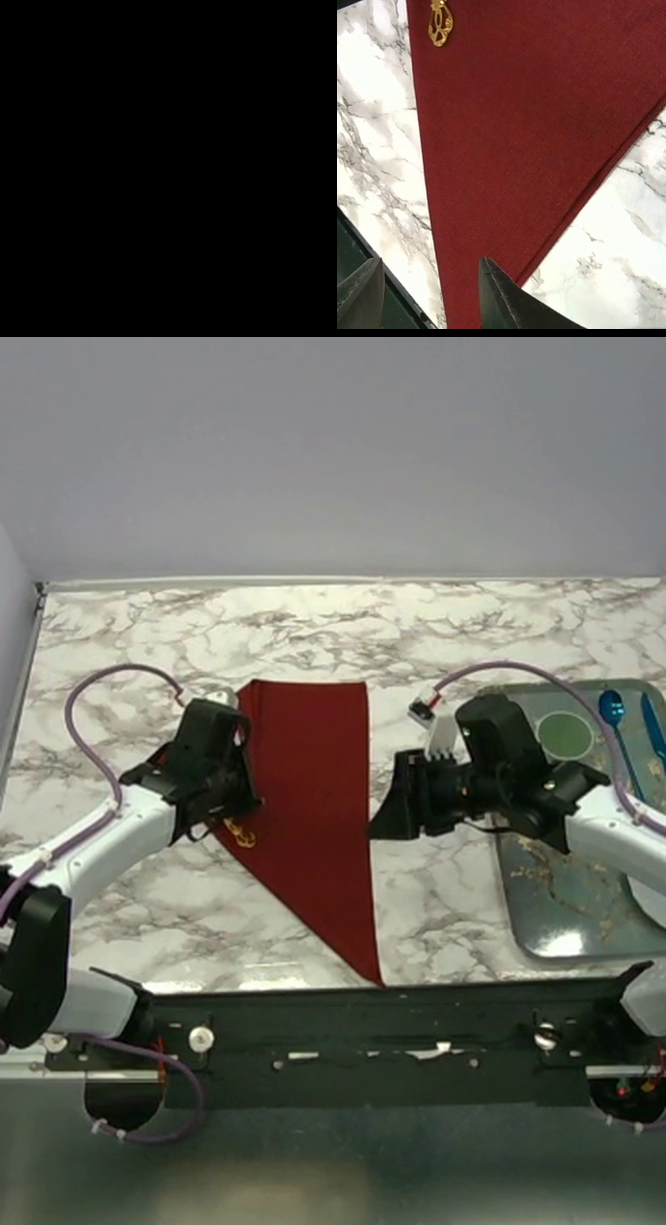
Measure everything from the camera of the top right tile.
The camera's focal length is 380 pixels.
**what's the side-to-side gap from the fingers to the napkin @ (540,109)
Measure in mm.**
right 71

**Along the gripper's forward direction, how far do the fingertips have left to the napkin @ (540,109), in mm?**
139

